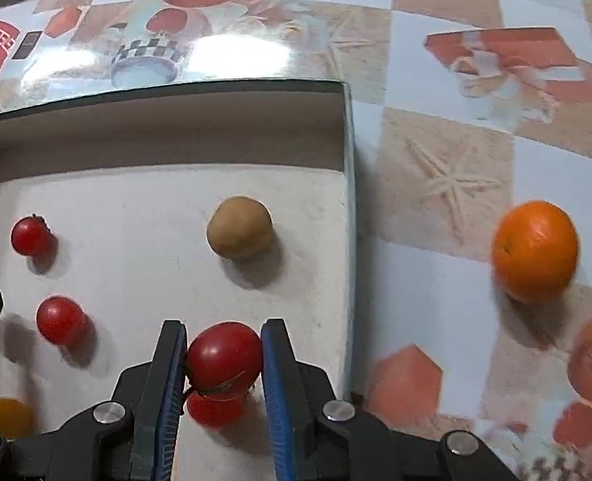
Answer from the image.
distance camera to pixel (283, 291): 168 mm
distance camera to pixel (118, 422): 71 mm
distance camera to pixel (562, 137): 174 mm
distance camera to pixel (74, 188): 189 mm
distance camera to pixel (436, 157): 178 mm
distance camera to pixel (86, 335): 169 mm
